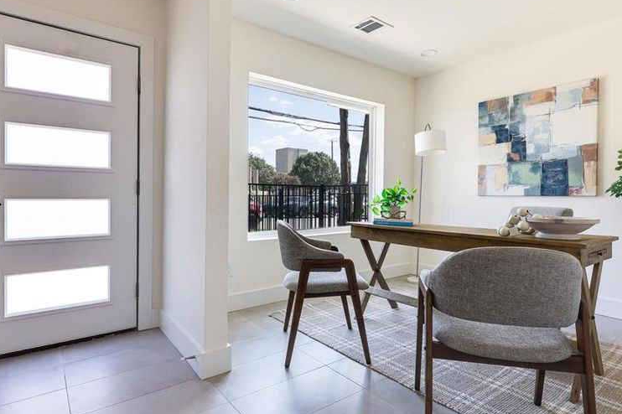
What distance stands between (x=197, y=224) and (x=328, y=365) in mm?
1221

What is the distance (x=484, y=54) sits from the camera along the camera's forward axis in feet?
12.8

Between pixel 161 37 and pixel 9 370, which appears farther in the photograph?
pixel 161 37

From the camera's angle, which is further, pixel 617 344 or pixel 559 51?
pixel 559 51

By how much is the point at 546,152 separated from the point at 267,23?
306 centimetres

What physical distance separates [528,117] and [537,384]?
284 centimetres

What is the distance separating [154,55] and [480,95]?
11.6 feet

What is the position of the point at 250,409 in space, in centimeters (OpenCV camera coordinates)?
(-31, 101, 172)

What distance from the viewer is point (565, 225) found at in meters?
1.87

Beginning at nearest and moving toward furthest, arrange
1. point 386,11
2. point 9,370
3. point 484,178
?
point 9,370, point 386,11, point 484,178

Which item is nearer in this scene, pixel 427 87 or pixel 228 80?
pixel 228 80

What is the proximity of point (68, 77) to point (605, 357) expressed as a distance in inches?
167

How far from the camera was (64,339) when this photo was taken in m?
2.39

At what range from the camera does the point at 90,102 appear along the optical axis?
2.42 meters

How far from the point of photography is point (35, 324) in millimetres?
2286

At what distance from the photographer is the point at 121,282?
2.61m

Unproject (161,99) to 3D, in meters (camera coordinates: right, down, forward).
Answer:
(-1.23, -0.89, 2.73)

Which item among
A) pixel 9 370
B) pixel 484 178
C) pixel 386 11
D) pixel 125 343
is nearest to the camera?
pixel 9 370

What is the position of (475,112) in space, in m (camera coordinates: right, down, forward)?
(1.97, -1.13, 4.08)

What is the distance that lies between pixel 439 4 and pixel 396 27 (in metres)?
0.47

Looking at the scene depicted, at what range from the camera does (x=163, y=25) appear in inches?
107

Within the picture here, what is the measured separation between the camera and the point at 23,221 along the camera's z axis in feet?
7.35

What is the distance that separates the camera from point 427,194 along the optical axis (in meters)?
4.60
